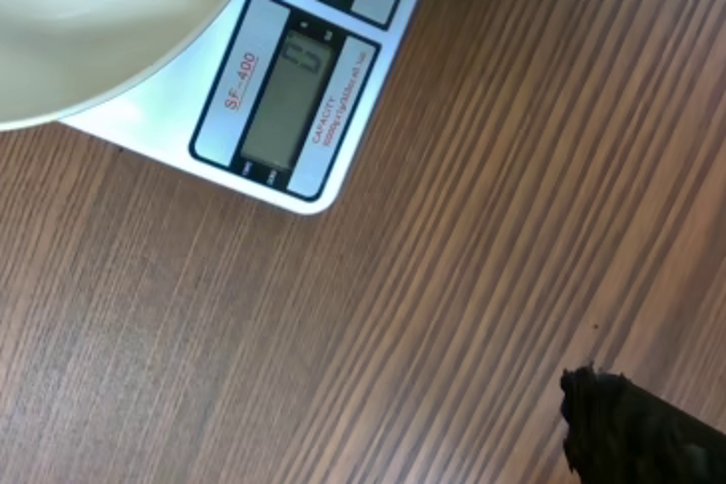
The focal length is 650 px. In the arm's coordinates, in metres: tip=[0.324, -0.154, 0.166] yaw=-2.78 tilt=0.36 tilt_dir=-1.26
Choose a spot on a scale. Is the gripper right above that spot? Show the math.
Scale: pixel (251, 112)
Spot straight below the gripper: (273, 212)
Gap right in the image: about -0.009 m
Gap up in the image: about 0.042 m
Image right, in the arm's axes = (cos(yaw), sin(yaw)) = (cos(-2.78), sin(-2.78)) = (-0.935, -0.354)
Image up, in the arm's axes = (-sin(yaw), cos(yaw)) = (0.354, -0.935)
Move = gap right * image right + gap up * image up = -0.009 * (-0.935, -0.354) + 0.042 * (0.354, -0.935) = (0.023, -0.036) m
Target = tip + move = (0.324, -0.154) + (0.023, -0.036) = (0.347, -0.190) m
Length of the move = sqrt(0.023^2 + (-0.036)^2) = 0.043 m
Lined up (within 0.02 m)? 0.043 >= 0.02, so no
